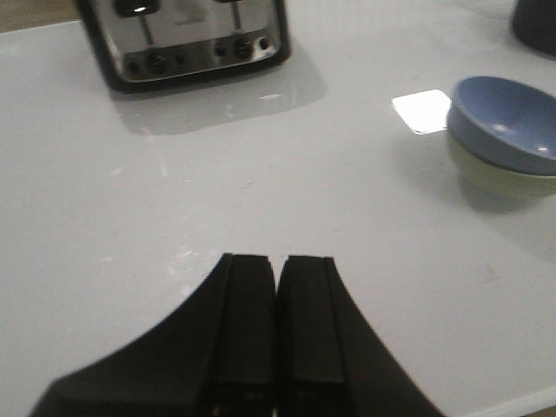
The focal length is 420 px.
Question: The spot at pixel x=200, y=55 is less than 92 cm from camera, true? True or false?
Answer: True

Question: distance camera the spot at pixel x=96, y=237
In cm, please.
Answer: 41.4

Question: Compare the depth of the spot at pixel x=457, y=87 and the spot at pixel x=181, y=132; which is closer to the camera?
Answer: spot at pixel x=457, y=87

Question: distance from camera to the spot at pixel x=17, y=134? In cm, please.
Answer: 54.6

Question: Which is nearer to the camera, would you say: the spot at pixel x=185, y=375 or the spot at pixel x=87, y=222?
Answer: spot at pixel x=185, y=375

